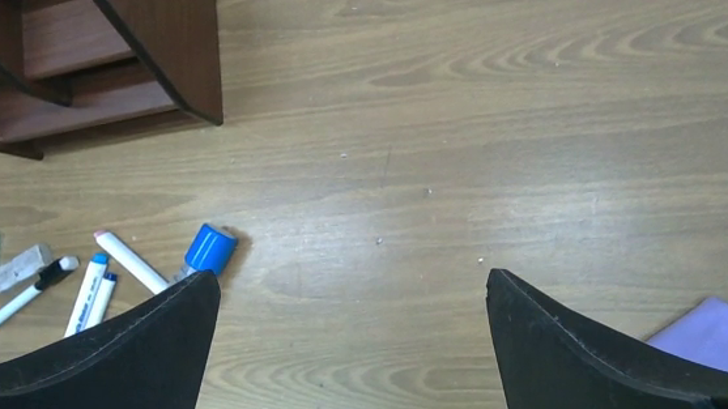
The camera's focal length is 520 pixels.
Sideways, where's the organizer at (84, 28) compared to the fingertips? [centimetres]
left: 18.4

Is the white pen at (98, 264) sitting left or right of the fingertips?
left

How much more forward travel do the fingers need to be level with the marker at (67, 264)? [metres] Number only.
0.157

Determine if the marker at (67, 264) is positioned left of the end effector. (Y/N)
Y

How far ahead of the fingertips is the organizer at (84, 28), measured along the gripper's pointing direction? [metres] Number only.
0.235

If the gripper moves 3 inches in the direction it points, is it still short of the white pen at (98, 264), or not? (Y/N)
Y

